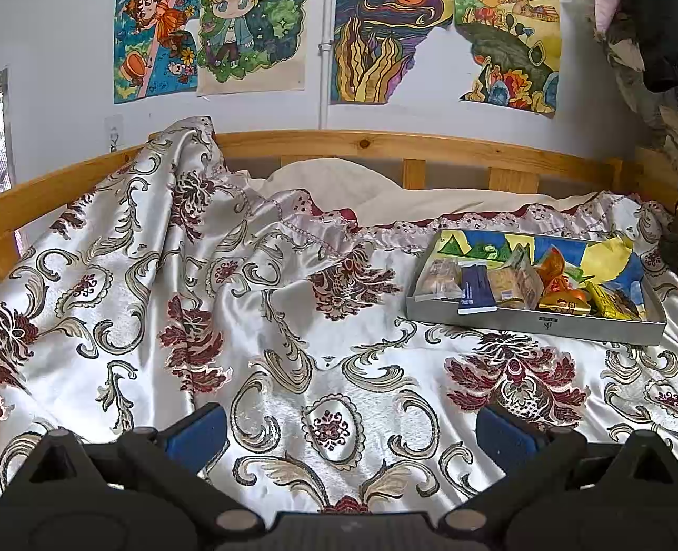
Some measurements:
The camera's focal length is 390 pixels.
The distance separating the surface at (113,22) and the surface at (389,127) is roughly 78.7 cm.
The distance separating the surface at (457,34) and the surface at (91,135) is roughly 95.2 cm.
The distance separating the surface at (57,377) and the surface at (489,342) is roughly 44.6 cm.
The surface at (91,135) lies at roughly 86.6 cm from the camera.
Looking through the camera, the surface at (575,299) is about 41.6 cm away.
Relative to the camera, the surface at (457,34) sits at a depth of 72.5 cm.
